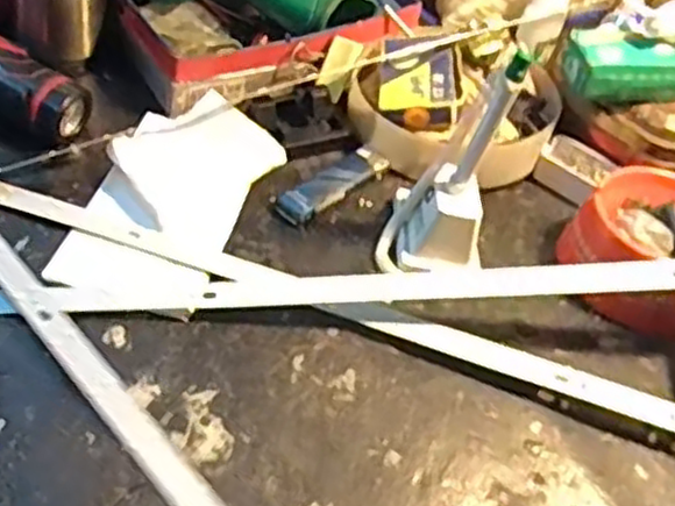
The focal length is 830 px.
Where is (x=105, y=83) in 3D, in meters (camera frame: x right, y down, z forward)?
(-0.164, -0.120, 0.568)

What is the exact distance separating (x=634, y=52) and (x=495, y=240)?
0.139 meters

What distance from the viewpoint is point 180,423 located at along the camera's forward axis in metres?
0.395

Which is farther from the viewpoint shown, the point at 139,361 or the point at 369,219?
the point at 369,219

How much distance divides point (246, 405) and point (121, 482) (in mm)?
69

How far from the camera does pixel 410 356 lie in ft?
1.476

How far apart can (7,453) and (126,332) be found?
0.083 m

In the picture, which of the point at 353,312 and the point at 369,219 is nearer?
the point at 353,312

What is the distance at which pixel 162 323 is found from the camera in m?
0.429

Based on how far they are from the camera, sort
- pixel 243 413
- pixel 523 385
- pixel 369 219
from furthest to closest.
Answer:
1. pixel 369 219
2. pixel 523 385
3. pixel 243 413

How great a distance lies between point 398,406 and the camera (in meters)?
0.422

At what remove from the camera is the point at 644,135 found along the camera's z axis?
0.533 metres

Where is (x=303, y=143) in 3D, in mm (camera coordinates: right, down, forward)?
(-22, -69, 525)

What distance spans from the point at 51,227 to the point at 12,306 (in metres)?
0.065

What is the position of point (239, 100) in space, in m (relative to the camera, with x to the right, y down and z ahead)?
(-0.066, -0.102, 0.546)

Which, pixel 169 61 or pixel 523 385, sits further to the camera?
pixel 169 61

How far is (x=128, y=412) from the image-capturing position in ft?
1.280

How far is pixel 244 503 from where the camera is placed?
1.230 feet

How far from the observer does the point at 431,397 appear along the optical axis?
431 millimetres

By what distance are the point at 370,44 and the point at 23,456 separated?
34.4cm

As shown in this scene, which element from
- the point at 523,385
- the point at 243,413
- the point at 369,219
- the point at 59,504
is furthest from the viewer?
the point at 369,219

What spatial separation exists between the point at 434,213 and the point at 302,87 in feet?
0.464

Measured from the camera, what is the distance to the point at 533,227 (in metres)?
0.531
